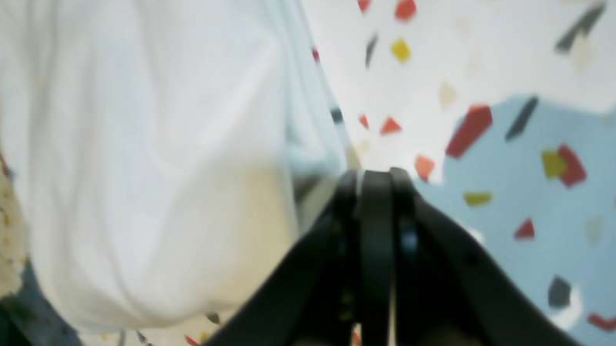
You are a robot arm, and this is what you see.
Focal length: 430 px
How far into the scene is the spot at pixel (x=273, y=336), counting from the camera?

about 6.6 centimetres

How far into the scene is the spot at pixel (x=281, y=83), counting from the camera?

about 18.8 centimetres

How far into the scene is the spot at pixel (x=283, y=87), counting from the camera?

about 18.8 centimetres

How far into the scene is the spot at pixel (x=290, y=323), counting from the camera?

about 6.8 centimetres

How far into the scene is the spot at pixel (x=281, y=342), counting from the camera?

about 6.4 centimetres

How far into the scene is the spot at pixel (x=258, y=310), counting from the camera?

about 7.2 centimetres

